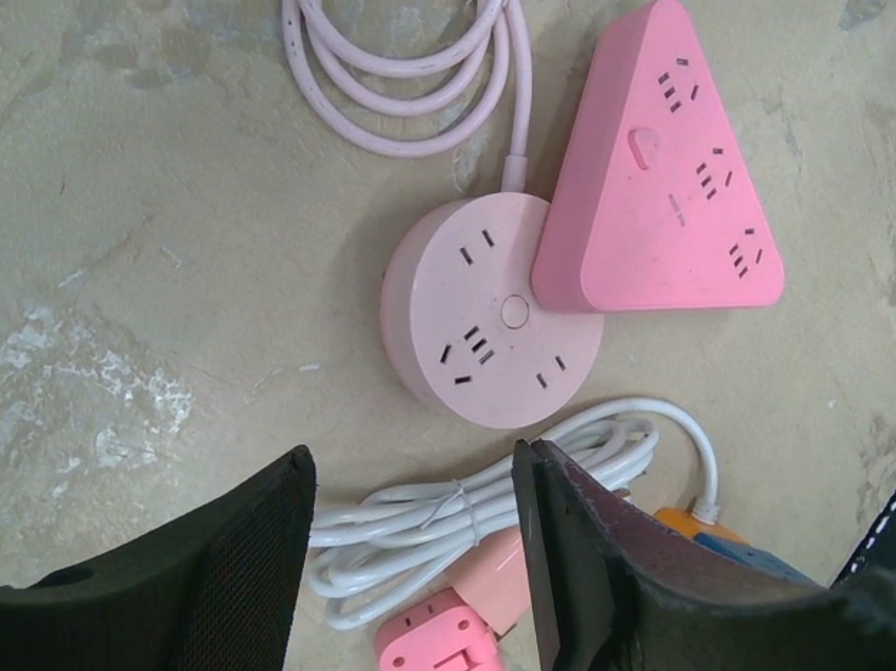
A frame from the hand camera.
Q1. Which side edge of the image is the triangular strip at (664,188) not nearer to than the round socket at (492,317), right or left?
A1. Left

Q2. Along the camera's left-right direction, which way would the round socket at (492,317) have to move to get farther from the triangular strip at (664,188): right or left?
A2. Left

